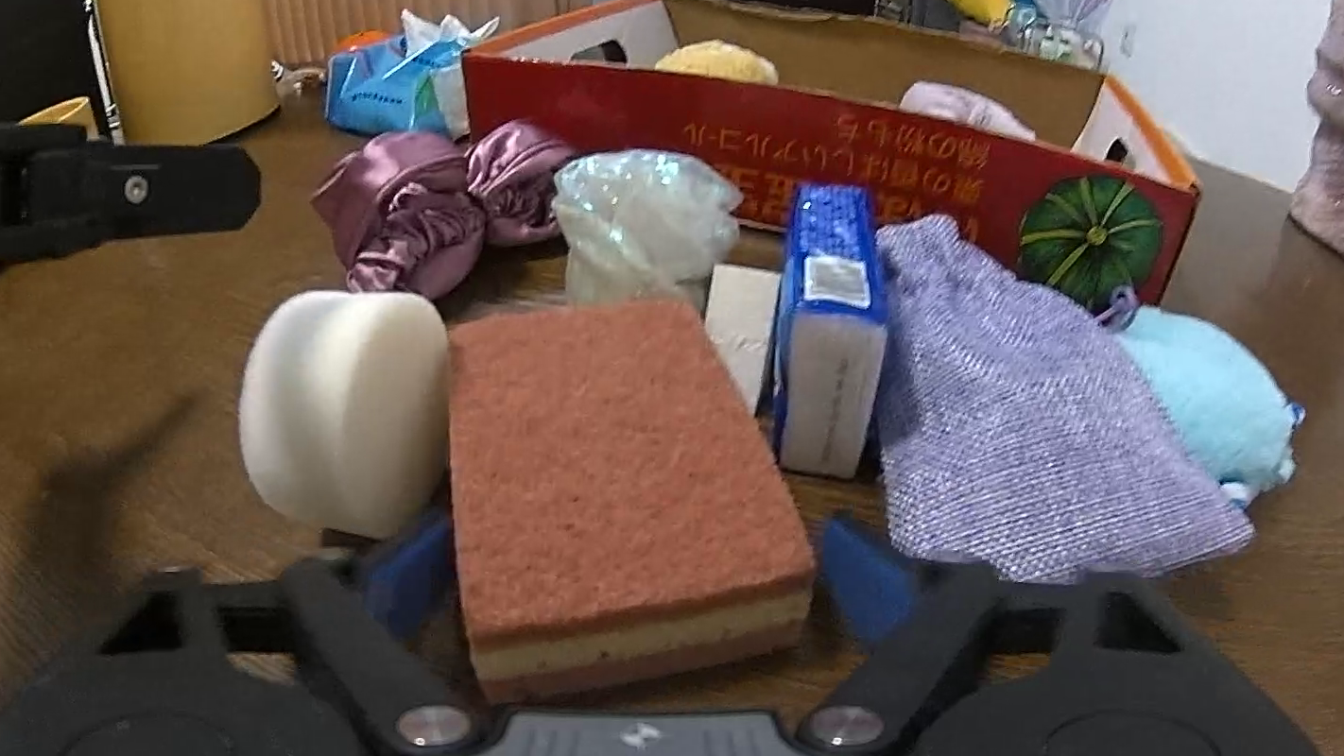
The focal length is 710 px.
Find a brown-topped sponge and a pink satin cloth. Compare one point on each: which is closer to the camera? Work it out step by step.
Brown-topped sponge: pixel (628, 527), depth ≈ 12.2 cm
Pink satin cloth: pixel (413, 212), depth ≈ 24.3 cm
Comparison: 12.2 < 24.3
Closer to the camera: brown-topped sponge
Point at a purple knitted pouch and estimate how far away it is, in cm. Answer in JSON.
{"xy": [1032, 455], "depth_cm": 14.6}
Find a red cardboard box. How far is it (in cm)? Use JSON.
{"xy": [1085, 224], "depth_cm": 22.5}
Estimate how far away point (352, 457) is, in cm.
14.2
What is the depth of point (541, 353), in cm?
16.4
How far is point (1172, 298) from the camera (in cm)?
27.1
